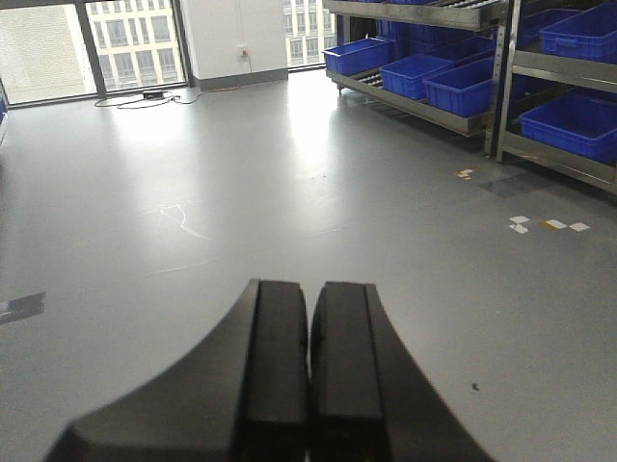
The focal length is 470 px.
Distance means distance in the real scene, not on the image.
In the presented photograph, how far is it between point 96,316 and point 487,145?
1.99 meters

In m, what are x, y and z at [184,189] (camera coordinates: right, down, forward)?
(-0.564, -0.106, 2.400)

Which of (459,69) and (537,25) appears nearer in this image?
(537,25)

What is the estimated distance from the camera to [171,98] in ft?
13.69

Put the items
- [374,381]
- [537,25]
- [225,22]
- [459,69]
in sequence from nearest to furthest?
[374,381], [537,25], [459,69], [225,22]

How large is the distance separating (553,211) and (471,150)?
0.74 meters

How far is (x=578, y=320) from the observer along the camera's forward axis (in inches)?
53.95

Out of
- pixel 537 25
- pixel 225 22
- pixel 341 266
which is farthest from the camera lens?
pixel 225 22

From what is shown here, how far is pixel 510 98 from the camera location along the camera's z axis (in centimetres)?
225.3

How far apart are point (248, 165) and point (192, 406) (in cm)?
258.2

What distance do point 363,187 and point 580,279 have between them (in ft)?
3.29

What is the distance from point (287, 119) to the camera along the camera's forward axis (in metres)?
3.36

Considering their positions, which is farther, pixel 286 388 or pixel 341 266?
pixel 341 266

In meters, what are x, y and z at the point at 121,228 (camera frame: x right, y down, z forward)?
(-0.755, 0.080, 2.067)

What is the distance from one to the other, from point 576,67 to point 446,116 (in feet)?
2.36

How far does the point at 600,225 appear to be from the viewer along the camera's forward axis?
181.6cm

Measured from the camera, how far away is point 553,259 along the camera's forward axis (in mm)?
1645

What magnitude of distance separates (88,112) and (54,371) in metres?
3.08

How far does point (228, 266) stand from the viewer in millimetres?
1758

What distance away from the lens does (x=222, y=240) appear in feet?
6.32

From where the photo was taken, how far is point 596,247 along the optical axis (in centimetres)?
168.4

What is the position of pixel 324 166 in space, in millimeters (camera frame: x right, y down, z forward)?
(148, -230, 2537)

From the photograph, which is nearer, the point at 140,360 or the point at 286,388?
the point at 286,388
